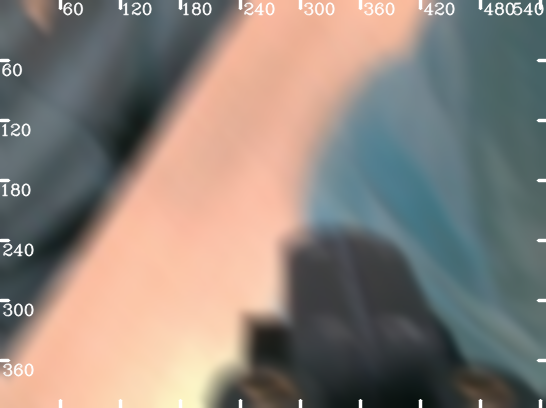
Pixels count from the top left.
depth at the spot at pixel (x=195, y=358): 270 millimetres.
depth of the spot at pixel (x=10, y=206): 350 millimetres.
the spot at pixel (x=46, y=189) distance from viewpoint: 364 millimetres.
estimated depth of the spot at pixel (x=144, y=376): 264 millimetres.
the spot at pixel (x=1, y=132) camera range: 346 millimetres.
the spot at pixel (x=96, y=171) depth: 380 millimetres.
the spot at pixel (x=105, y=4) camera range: 381 millimetres.
